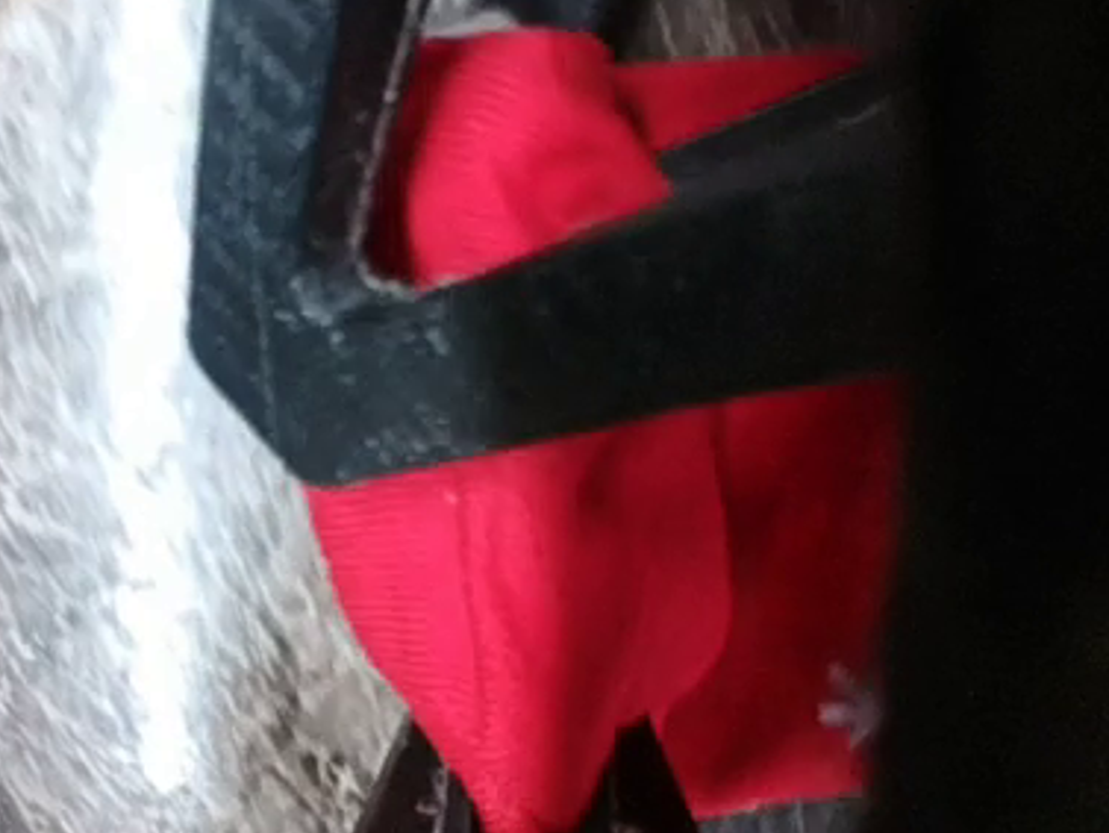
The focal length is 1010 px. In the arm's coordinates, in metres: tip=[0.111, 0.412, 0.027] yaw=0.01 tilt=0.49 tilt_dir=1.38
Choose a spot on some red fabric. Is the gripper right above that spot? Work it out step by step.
Red fabric: at (675, 569)
Going straight down, the gripper lands at: (486, 575)
Error right in the picture: about 0.013 m
Error up in the picture: about 0.009 m
Picture right, in the arm's axes = (cos(yaw), sin(yaw)) = (cos(0.01), sin(0.01)) = (1.000, 0.010)
Picture up, in the arm's axes = (-sin(yaw), cos(yaw)) = (-0.010, 1.000)
Move = error right * picture right + error up * picture up = 0.013 * (1.000, 0.010) + 0.009 * (-0.010, 1.000) = (0.013, 0.009) m
New position = tip + move = (0.111, 0.412) + (0.013, 0.009) = (0.124, 0.421) m
Distance to move = sqrt(0.013^2 + 0.009^2) = 0.016 m
Lined up (within 0.02 m)? 0.016 < 0.02, so yes
